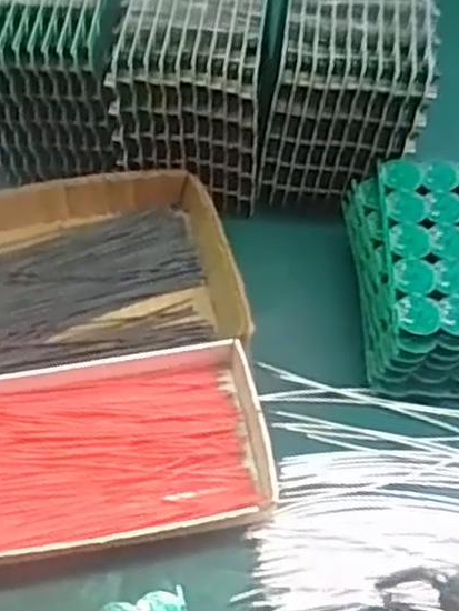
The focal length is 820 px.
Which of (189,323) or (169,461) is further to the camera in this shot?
(189,323)

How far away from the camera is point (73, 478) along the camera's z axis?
38.3 cm

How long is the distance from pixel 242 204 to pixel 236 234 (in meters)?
0.019

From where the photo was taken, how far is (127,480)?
0.384 metres

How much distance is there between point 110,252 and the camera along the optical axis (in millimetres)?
454

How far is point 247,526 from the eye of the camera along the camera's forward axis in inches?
14.35

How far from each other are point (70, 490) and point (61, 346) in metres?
0.082

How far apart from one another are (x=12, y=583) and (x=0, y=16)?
0.942 ft

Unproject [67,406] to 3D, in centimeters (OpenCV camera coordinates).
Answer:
(-8.1, 5.0, 40.6)

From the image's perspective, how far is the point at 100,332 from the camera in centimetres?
43.2

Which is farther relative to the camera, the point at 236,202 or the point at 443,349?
the point at 236,202

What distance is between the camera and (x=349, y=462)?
394mm

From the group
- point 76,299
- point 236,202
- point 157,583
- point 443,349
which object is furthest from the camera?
point 236,202

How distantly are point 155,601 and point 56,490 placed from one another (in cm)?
7.3

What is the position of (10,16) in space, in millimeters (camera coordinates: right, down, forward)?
(-114, -149, 436)

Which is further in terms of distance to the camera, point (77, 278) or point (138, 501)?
point (77, 278)

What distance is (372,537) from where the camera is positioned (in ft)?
1.220

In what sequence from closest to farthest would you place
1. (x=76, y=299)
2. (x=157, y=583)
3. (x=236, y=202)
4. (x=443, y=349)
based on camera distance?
(x=157, y=583), (x=443, y=349), (x=76, y=299), (x=236, y=202)

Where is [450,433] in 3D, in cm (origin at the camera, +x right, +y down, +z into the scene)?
(10.7, 6.3, 40.8)

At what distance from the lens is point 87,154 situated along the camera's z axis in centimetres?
47.9

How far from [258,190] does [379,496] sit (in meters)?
0.190

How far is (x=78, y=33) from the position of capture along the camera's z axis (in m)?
0.431
